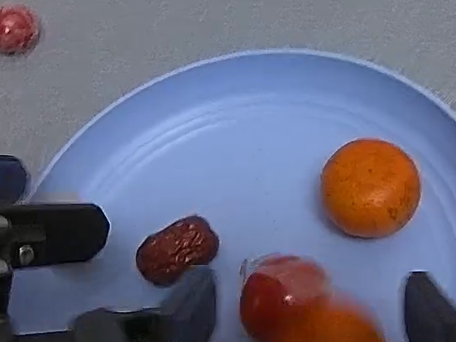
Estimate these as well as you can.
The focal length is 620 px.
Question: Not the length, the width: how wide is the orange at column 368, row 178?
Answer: Something like 0.037 meters.

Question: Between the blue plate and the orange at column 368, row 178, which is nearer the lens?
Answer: the orange

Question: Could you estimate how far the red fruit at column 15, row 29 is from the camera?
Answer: Around 0.336 meters.

